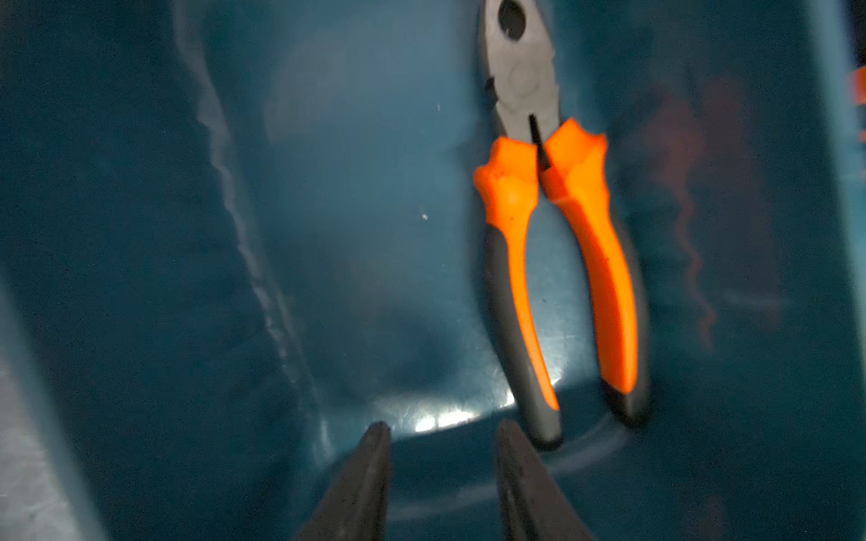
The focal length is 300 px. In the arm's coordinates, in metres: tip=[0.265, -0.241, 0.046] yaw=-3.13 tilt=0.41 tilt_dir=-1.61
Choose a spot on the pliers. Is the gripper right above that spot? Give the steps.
Pliers: pixel (542, 147)
Going straight down, the gripper lands at: (435, 392)
Offset right in the picture ≈ 0.038 m
Offset up in the picture ≈ 0.088 m
Picture right, in the arm's axes = (cos(yaw), sin(yaw)) = (cos(-3.13), sin(-3.13)) = (-1.000, -0.012)
Picture up, in the arm's axes = (-sin(yaw), cos(yaw)) = (0.012, -1.000)
Move = offset right × picture right + offset up × picture up = 0.038 × (-1.000, -0.012) + 0.088 × (0.012, -1.000) = (-0.037, -0.088) m
Target = tip + move = (0.265, -0.241) + (-0.037, -0.088) = (0.228, -0.329) m
Length of the move = √((-0.037)² + (-0.088)²) = 0.095 m
Lined up (within 0.02 m)? 0.095 ≥ 0.02, so no
